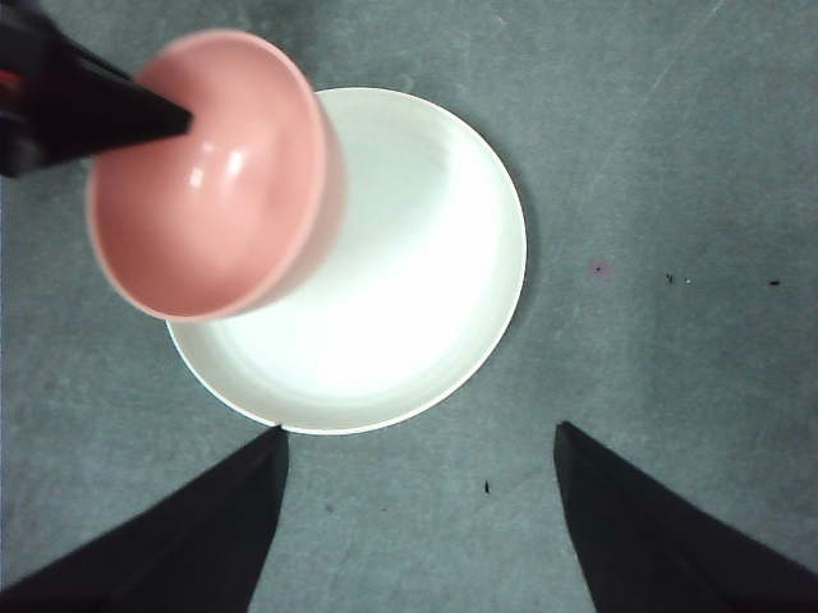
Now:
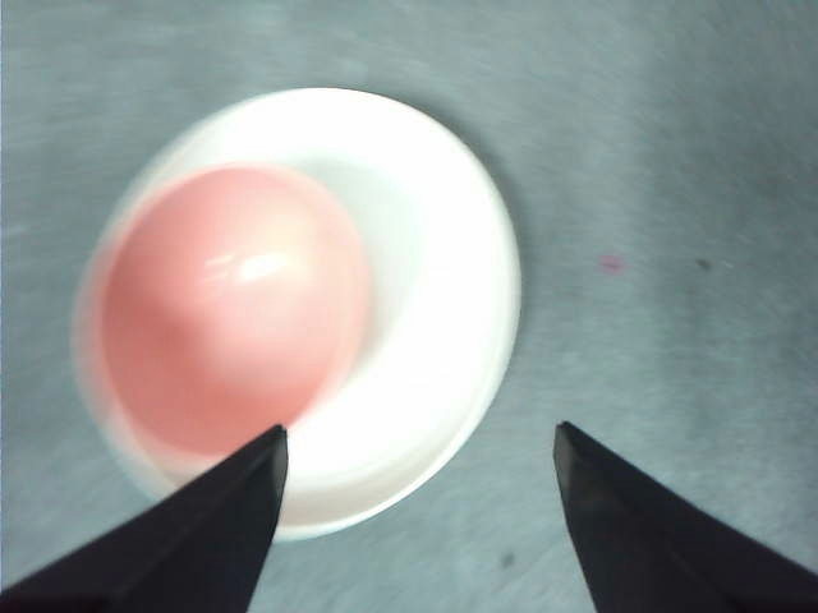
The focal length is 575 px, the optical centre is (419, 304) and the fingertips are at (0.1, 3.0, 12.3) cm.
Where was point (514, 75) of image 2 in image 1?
[539, 110]
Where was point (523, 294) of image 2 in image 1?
[525, 280]
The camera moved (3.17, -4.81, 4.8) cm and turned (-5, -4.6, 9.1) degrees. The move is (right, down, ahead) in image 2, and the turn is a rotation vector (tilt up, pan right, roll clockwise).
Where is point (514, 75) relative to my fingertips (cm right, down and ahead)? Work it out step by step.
In image 1: (539, 110)
Lens distortion: small
Without the rotation = (539, 110) rotated by (5, 4.6, -9.1) degrees = (555, 27)
Shift in y = 27 - 75 = -48 px
Pixels from centre = 27 - 304 = -277 px
Depth = (focal length · move down - pixels from centre · move ahead) / shift = (575 · (-4.81) - (-277) · 4.8) / (-48) = (-2765.75 - (-1329.6)) / (-48) = -1436.15 / (-48) = 29.9 cm
Right of the camera = (x - centre x) · depth / focal length = (514 - 419) · 29.9 / 575 = 4.9 cm
Down from the camera = (y - centre y) · depth / focal length = (75 - 304) · 29.9 / 575 = -11.9 cm
From the fingertips = (right, down, depth) - fingertips = (4.9, -11.9, 29.9) - (0.1, 3.0, 12.3) = (4.8, -14.9, 17.6) cm
If I closed now, would that point be between the fingertips? no
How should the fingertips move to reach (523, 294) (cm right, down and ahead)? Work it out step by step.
In image 1: (525, 280)
Lens distortion: small
Without the rotation = (525, 280) rotated by (5, 4.6, -9.1) degrees = (565, 208)
Shift in y = 208 - 294 = -86 px
Pixels from centre = 208 - 304 = -96 px
Depth = (focal length · move down - pixels from centre · move ahead) / shift = (575 · (-4.81) - (-96) · 4.8) / (-86) = (-2765.75 - (-460.8)) / (-86) = -2304.95 / (-86) = 26.8 cm
Right of the camera = (x - centre x) · depth / focal length = (523 - 419) · 26.8 / 575 = 4.8 cm
Down from the camera = (y - centre y) · depth / focal length = (294 - 304) · 26.8 / 575 = -0.5 cm
From the fingertips = (right, down, depth) - fingertips = (4.8, -0.5, 26.8) - (0.1, 3.0, 12.3) = (4.7, -3.5, 14.5) cm
If I closed now, would that point be between the fingertips? no
